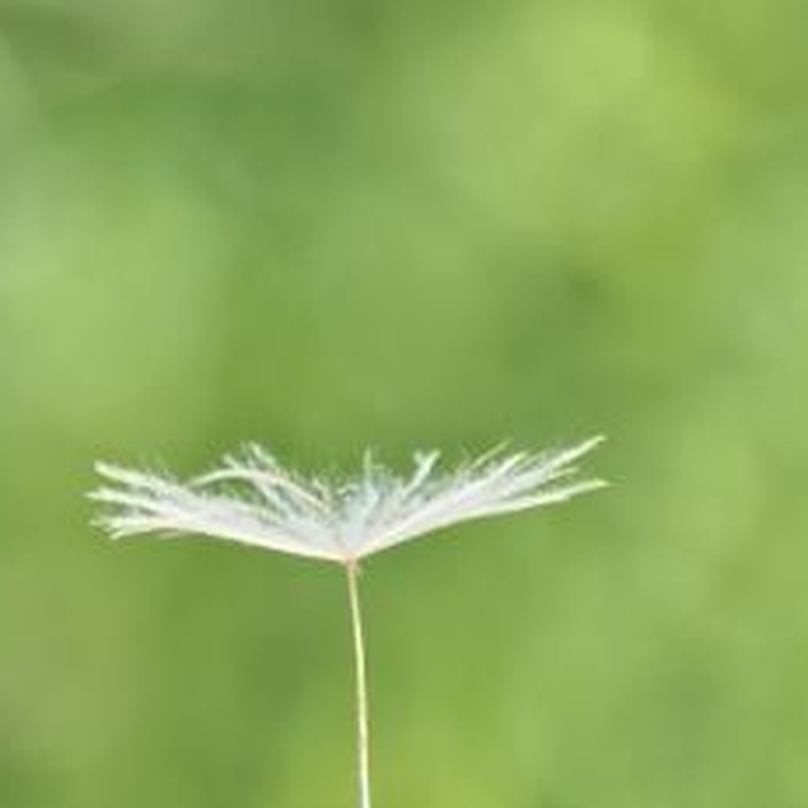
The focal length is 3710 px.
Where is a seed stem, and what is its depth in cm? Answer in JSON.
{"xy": [365, 799], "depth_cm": 9.2}
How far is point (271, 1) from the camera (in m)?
0.116
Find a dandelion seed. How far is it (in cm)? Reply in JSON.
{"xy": [344, 543], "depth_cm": 9.6}
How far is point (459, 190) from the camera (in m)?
0.116
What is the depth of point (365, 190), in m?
0.116
